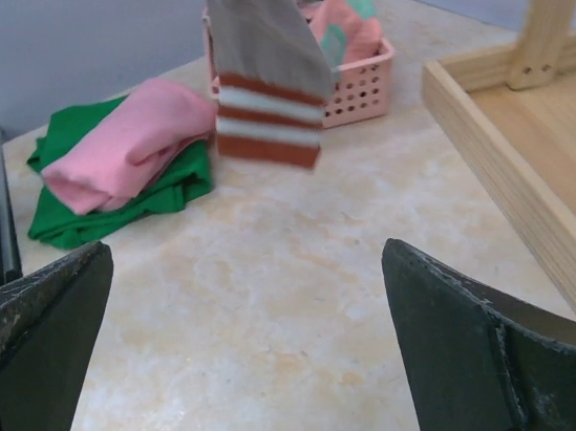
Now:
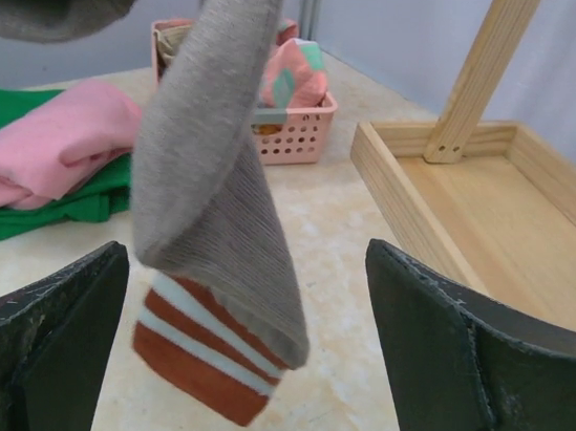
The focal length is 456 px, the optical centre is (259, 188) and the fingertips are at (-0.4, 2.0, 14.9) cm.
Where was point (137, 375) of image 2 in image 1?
[221, 350]
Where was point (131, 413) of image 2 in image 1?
[217, 383]
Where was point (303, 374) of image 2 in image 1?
[381, 335]
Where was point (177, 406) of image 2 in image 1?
[259, 375]
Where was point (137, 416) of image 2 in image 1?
[223, 386]
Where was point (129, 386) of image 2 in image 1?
[214, 360]
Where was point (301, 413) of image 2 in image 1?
[381, 373]
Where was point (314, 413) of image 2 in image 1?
[393, 373]
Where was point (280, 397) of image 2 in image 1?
[358, 359]
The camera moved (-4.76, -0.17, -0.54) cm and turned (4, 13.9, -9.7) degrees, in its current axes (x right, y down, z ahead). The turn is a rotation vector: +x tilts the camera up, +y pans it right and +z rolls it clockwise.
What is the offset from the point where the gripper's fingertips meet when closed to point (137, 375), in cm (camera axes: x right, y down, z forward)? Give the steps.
In image 1: (221, 350)
Lens distortion: small
Corrected for the turn = (221, 350) rotated by (-4, -13.9, 9.7) degrees = (70, 378)
Shift in x = 70 - 137 = -67 px
Pixels from centre = 70 - 259 = -189 px
Depth = (focal length · move right - pixels from centre · move ahead) / shift = (456 · (-4.76) - (-189) · (-0.54)) / (-67) = (-2170.56 - 102.06) / (-67) = -2272.62 / (-67) = 33.9 cm
Right of the camera = (x - centre x) · depth / focal length = (137 - 259) · 33.9 / 456 = -9.1 cm
Down from the camera = (y - centre y) · depth / focal length = (375 - 188) · 33.9 / 456 = 13.9 cm
Offset = (right, down, depth) - fingertips = (-9.1, 13.9, 33.9) - (-0.4, 2.0, 14.9) = (-8.7, 11.9, 19.0) cm
If I closed now, would that point be between the fingertips? no
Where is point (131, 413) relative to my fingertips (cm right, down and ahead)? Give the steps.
In image 1: (217, 383)
Lens distortion: small
Corrected for the turn = (217, 383) rotated by (-4, -13.9, 9.7) degrees = (58, 415)
Shift in x = 58 - 131 = -73 px
Pixels from centre = 58 - 259 = -201 px
Depth = (focal length · move right - pixels from centre · move ahead) / shift = (456 · (-4.76) - (-201) · (-0.54)) / (-73) = (-2170.56 - 108.54) / (-73) = -2279.1 / (-73) = 31.2 cm
Right of the camera ≈ -8.8 cm
Down from the camera ≈ 15.6 cm
Offset = (right, down, depth) - fingertips = (-8.8, 15.6, 31.2) - (-0.4, 2.0, 14.9) = (-8.4, 13.6, 16.3) cm
If I closed now, would that point be between the fingertips? no
